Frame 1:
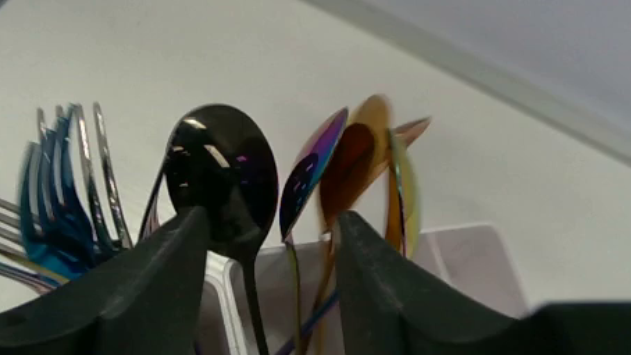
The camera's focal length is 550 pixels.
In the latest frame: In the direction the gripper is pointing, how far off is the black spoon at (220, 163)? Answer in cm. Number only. 2.9
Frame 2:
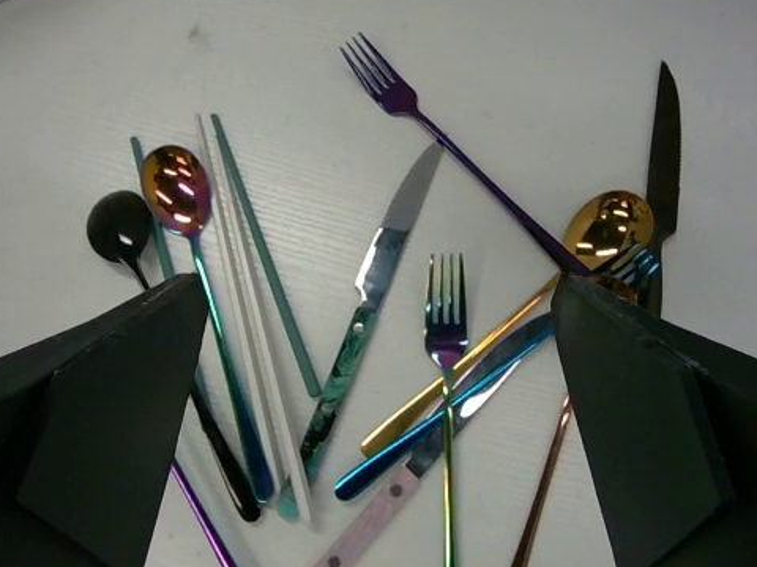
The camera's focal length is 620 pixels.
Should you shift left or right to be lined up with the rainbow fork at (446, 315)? right
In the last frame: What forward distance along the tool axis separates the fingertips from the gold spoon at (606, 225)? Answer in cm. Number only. 13.4
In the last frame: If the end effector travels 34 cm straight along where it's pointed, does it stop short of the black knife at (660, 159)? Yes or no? No.
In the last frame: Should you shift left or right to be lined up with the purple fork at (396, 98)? right
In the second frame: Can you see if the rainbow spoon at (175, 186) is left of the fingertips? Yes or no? Yes.
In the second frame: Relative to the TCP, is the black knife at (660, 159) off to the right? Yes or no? Yes.
